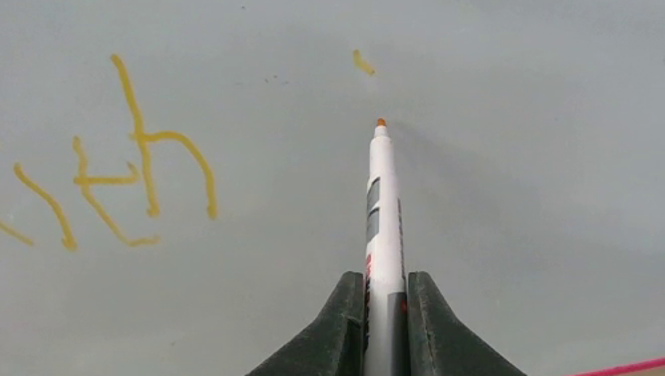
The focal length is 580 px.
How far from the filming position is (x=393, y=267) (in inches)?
5.44

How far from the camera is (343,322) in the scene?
4.15 inches

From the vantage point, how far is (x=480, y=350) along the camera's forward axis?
9.0 centimetres

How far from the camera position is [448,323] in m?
0.10

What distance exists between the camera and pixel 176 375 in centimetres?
26.0

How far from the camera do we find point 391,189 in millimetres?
171

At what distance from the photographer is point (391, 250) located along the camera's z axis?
0.15 meters
